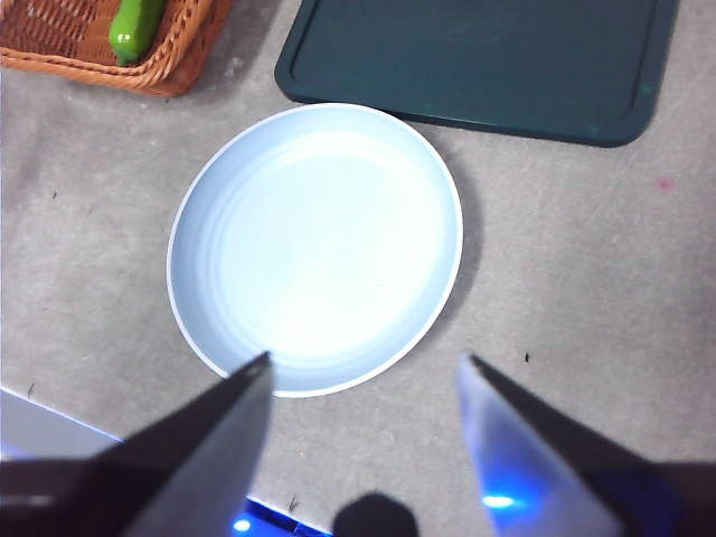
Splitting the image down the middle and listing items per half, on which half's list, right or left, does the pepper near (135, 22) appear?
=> left
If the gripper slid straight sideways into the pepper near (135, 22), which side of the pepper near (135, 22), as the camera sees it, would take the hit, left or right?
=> right
